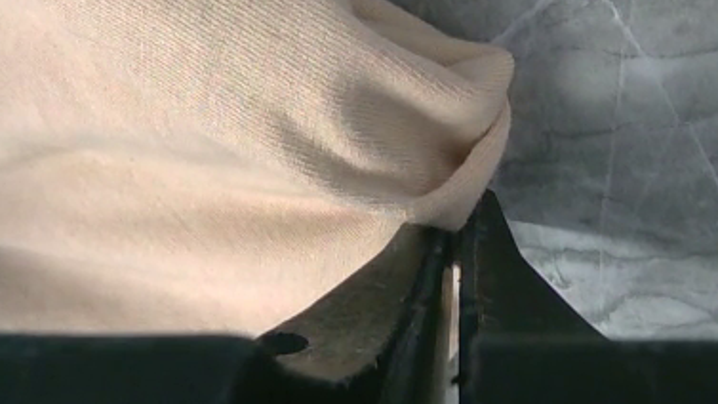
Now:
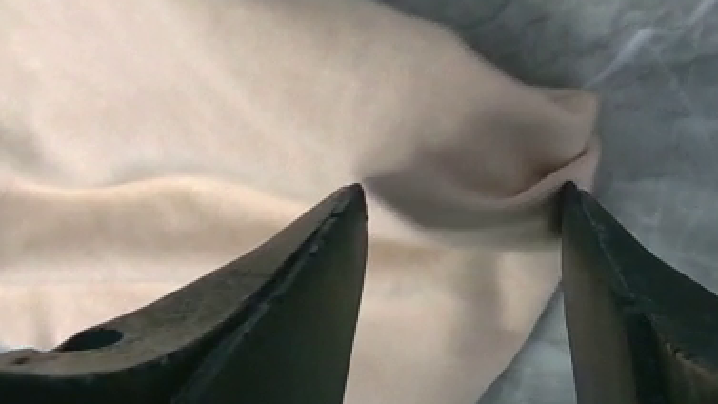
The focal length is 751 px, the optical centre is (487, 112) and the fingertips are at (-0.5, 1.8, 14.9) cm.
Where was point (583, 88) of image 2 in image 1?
[503, 35]
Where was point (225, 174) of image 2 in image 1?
[121, 142]
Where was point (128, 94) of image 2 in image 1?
[3, 51]
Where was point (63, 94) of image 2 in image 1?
out of view
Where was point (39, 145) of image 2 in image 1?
out of view
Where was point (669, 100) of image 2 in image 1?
[612, 38]
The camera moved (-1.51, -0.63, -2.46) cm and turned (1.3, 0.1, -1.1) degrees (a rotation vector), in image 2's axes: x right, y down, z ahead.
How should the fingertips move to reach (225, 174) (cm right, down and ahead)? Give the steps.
In image 1: (121, 142)
Lens distortion: small
Corrected for the turn = (121, 142) rotated by (-1.3, -0.1, 1.1) degrees = (118, 152)
Disparity in x = 118 - 225 = -107 px
Pixels from centre = 118 - 487 = -369 px
Depth = (focal length * move right - pixels from centre * move ahead) / disparity = (751 * (-1.51) - (-369) * (-2.46)) / (-107) = (-1134.01 - 907.74) / (-107) = -2041.75 / (-107) = 19.1 cm
Right of the camera = (x - centre x) * depth / focal length = (225 - 487) * 19.1 / 751 = -6.7 cm
Down from the camera = (y - centre y) * depth / focal length = (174 - 112) * 19.1 / 751 = 1.6 cm
From the fingertips = (right, down, depth) - fingertips = (-6.7, 1.6, 19.1) - (-0.5, 1.8, 14.9) = (-6.2, -0.2, 4.2) cm
Would the fingertips close on that exact spot? no
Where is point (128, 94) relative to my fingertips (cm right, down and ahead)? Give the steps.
In image 1: (3, 51)
Lens distortion: small
Corrected for the turn = (3, 51) rotated by (-1.3, -0.1, 1.1) degrees = (3, 59)
Disparity in x = 3 - 128 = -125 px
Pixels from centre = 3 - 487 = -484 px
Depth = (focal length * move right - pixels from centre * move ahead) / disparity = (751 * (-1.51) - (-484) * (-2.46)) / (-125) = (-1134.01 - 1190.64) / (-125) = -2324.65 / (-125) = 18.6 cm
Right of the camera = (x - centre x) * depth / focal length = (128 - 487) * 18.6 / 751 = -8.9 cm
Down from the camera = (y - centre y) * depth / focal length = (94 - 112) * 18.6 / 751 = -0.4 cm
From the fingertips = (right, down, depth) - fingertips = (-8.9, -0.4, 18.6) - (-0.5, 1.8, 14.9) = (-8.4, -2.2, 3.7) cm
Would the fingertips close on that exact spot? no
